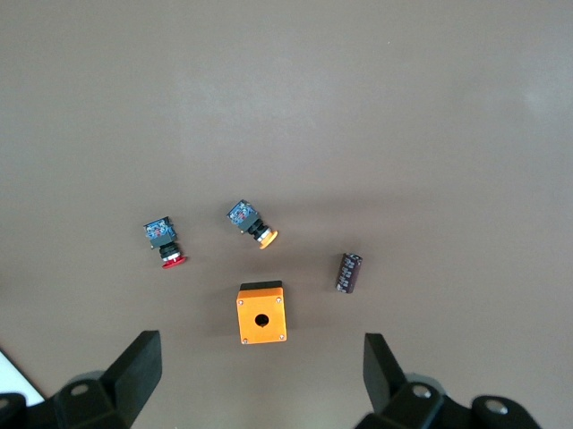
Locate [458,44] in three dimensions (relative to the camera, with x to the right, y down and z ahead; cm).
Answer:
(25.9, -26.2, 52.3)

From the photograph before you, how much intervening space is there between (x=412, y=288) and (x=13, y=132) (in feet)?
2.26

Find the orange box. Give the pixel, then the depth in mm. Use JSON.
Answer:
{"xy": [261, 314], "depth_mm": 534}

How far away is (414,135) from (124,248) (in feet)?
1.65

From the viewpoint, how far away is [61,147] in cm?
53.3

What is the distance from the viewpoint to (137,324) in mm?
595

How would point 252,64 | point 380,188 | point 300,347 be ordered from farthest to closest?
point 300,347
point 380,188
point 252,64

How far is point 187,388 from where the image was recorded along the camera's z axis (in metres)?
0.62

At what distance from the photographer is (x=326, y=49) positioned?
0.52 metres

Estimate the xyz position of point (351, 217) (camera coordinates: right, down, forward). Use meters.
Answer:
(0.103, 0.003, 0.571)

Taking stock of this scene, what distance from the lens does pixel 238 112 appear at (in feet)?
1.75

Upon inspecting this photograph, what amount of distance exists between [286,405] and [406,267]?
0.34m

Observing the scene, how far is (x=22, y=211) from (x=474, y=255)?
0.75 metres

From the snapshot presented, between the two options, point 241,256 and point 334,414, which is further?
point 334,414

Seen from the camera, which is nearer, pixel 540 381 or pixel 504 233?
pixel 504 233

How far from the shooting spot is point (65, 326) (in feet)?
1.94

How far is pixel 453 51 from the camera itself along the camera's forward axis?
52.5 cm

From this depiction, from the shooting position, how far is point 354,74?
1.730 ft
